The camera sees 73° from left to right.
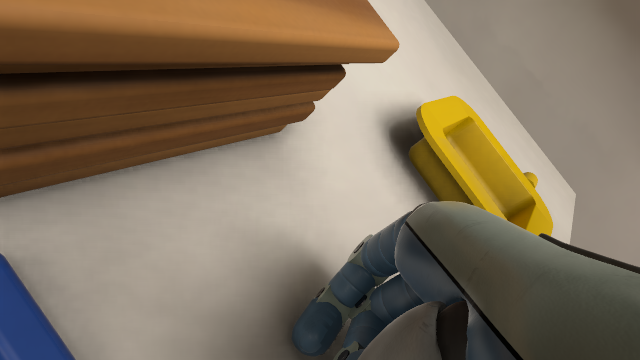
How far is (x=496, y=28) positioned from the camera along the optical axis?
75.0 cm

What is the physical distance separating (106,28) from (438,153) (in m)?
0.218

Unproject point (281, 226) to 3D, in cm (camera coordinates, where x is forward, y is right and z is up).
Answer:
(17.5, -1.6, -1.9)

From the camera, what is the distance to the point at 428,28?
56.6 centimetres

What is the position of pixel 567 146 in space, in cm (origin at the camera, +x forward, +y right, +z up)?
(73.6, 42.2, 5.7)

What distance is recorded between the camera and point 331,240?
19.1 cm

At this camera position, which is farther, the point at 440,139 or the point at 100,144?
the point at 440,139

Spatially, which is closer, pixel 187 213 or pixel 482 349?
pixel 482 349

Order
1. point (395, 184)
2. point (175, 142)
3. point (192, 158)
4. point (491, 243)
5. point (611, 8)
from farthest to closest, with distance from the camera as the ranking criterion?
1. point (611, 8)
2. point (395, 184)
3. point (192, 158)
4. point (175, 142)
5. point (491, 243)

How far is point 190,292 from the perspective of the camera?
0.132 meters

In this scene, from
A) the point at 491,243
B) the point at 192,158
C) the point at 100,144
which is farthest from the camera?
the point at 192,158

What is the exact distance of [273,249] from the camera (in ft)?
0.542

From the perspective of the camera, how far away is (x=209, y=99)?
0.124 meters

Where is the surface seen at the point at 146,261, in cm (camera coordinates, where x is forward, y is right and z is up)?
(12.8, -5.2, -2.4)

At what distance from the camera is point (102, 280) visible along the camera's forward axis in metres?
0.117

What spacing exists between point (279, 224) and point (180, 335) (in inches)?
2.47

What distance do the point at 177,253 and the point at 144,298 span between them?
1.9 centimetres

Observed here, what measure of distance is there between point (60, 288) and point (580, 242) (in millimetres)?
839

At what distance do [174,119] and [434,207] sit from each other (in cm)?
7.8

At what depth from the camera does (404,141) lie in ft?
1.006

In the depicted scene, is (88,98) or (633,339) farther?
(88,98)

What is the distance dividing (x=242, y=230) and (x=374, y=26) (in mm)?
89

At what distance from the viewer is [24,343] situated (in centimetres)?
9.1
